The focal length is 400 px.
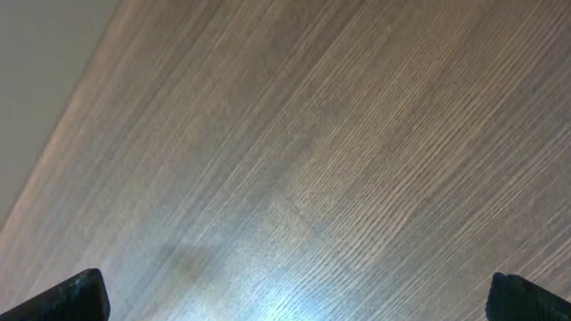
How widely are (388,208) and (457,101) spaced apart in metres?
0.095

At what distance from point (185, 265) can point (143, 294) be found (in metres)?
0.064

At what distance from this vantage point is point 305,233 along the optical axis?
1.108ft

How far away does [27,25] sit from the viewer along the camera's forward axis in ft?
1.360

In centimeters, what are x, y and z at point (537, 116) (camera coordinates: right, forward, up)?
(17.2, 26.0, 3.0)

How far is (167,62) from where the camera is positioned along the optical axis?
41.6cm

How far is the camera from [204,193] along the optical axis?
1.271 feet

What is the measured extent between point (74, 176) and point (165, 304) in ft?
0.624

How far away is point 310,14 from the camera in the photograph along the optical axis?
1.119 feet

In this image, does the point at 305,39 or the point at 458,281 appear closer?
the point at 458,281

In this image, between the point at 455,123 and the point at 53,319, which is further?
the point at 455,123

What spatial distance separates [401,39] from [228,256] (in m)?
0.241

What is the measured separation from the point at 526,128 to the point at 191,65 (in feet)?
0.991

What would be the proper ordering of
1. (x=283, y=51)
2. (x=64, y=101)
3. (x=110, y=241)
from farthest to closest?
(x=64, y=101)
(x=110, y=241)
(x=283, y=51)

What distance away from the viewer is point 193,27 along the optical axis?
0.401m

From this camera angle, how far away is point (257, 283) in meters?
0.358

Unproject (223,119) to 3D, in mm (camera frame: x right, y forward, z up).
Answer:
(-58, 380, 39)

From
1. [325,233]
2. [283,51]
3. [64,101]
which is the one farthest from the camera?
[64,101]

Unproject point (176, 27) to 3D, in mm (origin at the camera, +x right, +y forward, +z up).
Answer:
(-112, 412, 137)

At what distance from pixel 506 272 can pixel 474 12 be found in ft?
0.610

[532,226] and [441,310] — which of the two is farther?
[441,310]

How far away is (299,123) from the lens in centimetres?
34.3

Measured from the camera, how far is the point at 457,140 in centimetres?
28.4
